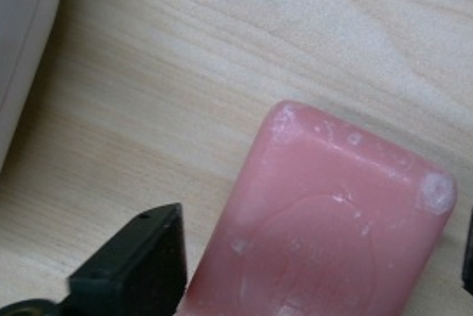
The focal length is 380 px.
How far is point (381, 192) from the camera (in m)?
0.090
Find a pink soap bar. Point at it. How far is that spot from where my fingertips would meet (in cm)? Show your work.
Where the fingertips would meet: pixel (320, 224), depth ~ 11.2 cm
Pink soap bar: pixel (339, 206), depth ~ 9.1 cm
Forward = object depth - fingertip depth = 9.1 - 11.2 = -2.1 cm
Right of the fingertips ~ 0.3 cm
Down from the fingertips ~ -0.5 cm
Total distance = sqrt(forward**2 + right**2 + down**2) = sqrt((-2.1)**2 + 0.3**2 + (-0.5)**2) = 2.2 cm
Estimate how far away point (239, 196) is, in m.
0.095
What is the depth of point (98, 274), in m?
0.061
